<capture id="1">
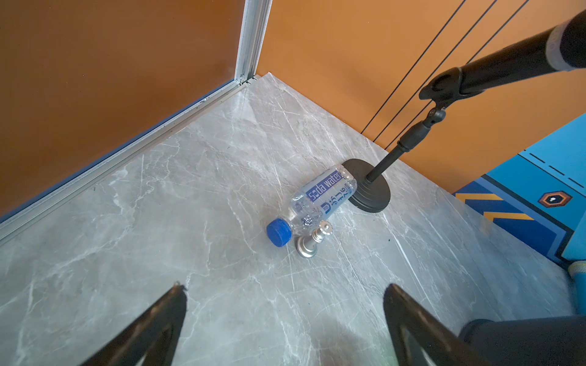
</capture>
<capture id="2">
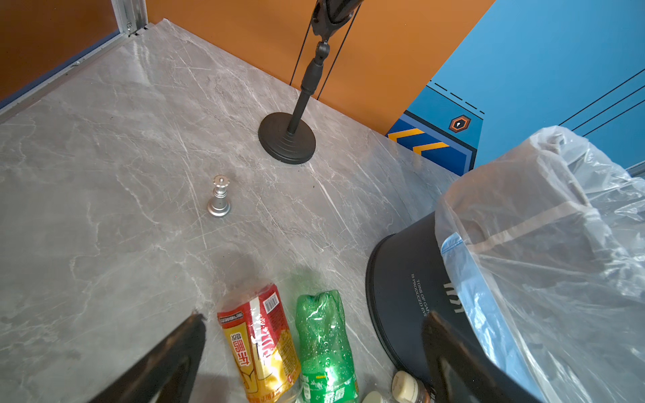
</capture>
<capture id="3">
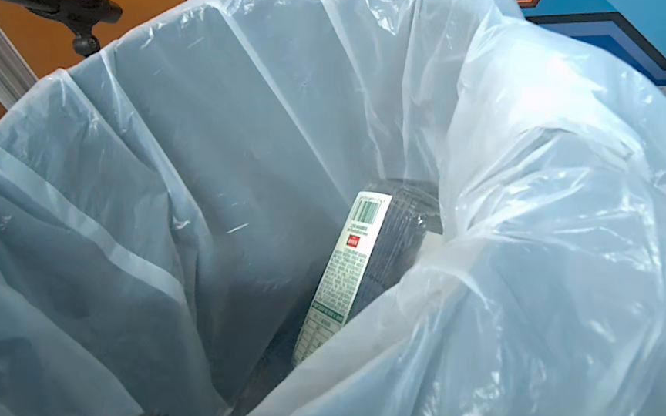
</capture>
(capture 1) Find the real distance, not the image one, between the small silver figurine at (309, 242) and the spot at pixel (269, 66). 444 millimeters.
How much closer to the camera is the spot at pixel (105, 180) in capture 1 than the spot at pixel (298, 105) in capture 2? 125 millimeters.
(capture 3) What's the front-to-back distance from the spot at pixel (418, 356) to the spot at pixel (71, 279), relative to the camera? 135 millimeters.
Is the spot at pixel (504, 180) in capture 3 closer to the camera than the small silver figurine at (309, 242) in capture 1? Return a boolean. True
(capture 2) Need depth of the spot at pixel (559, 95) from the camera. 476 millimeters.
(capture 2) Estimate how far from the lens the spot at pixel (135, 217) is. 281 millimeters.
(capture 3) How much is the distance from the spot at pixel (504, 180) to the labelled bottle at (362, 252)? 167 millimeters.
